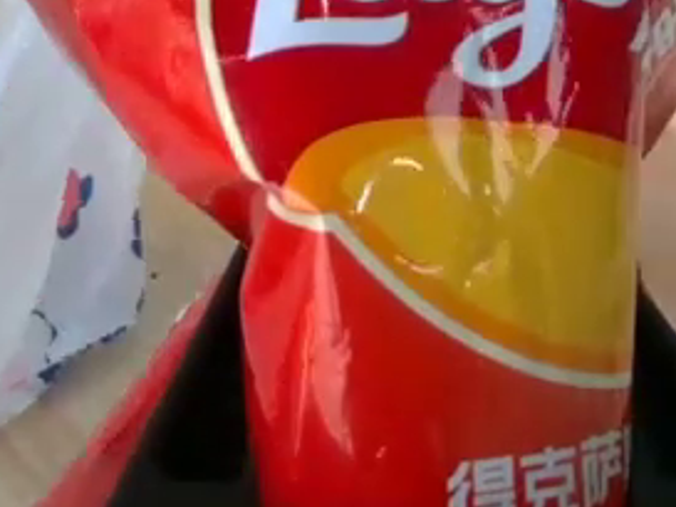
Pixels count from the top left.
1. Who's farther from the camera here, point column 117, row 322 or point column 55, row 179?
point column 117, row 322
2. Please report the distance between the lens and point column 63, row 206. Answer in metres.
0.267
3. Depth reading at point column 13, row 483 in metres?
0.286
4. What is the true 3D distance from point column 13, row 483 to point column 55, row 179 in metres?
0.110
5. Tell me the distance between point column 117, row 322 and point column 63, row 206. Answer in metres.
0.056
